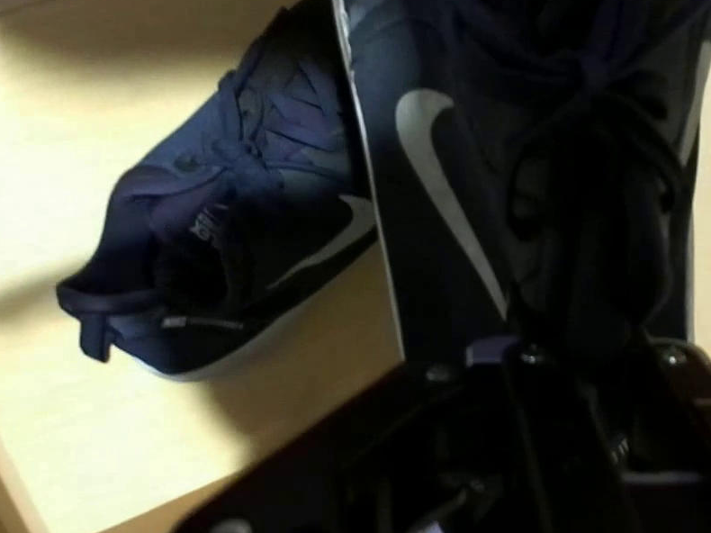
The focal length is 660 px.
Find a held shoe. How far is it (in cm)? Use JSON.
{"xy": [239, 227], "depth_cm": 33.3}
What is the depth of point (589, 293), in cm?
14.2
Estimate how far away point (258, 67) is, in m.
0.32
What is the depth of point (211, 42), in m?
0.38
